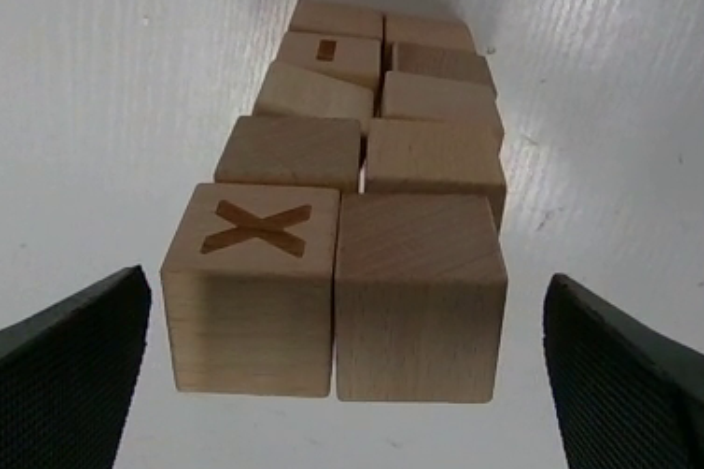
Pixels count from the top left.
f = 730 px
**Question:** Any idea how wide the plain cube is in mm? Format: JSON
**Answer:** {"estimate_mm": 30}

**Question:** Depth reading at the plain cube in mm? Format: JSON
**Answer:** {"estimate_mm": 129}

